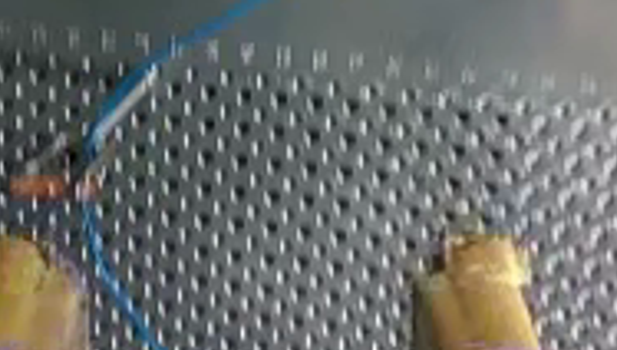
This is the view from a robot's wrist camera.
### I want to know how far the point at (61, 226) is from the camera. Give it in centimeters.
58.9 cm.

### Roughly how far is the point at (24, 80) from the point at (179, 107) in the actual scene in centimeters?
9.1 cm.

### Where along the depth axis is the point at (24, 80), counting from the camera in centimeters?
55.9 cm.

